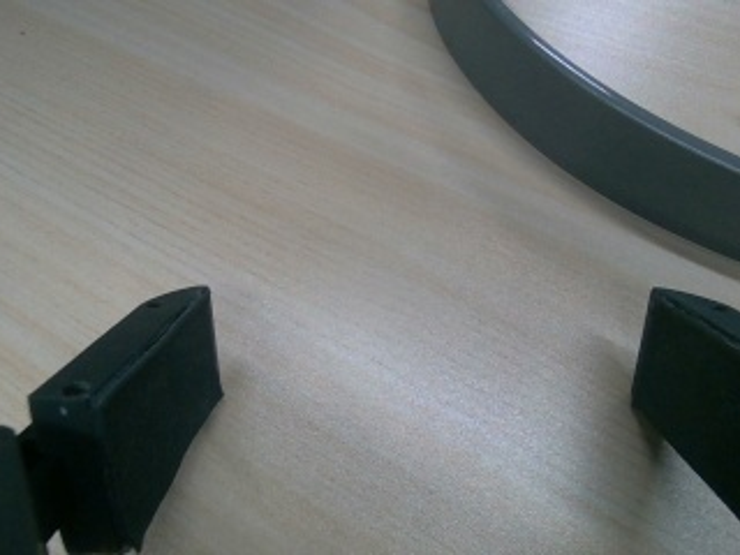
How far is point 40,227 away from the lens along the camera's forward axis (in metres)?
0.123

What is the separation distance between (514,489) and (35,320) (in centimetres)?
10.7

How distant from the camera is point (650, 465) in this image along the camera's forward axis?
9.5 cm

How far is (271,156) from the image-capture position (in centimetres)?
13.3

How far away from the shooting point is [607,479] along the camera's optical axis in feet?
0.310

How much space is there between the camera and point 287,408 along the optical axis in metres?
0.102

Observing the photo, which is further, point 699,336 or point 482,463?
point 482,463

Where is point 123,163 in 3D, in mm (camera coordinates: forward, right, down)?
(132, -64, -30)

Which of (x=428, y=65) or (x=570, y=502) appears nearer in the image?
(x=570, y=502)

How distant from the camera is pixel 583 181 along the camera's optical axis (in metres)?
0.126

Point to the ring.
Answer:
[653, 149]

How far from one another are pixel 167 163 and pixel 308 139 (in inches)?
1.47

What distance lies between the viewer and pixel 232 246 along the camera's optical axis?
0.393ft

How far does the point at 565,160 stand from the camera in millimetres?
126

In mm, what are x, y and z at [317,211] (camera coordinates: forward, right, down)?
(124, -13, -16)

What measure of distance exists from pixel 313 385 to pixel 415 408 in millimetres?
21

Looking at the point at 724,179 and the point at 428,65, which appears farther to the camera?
the point at 428,65

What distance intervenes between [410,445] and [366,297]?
33 millimetres
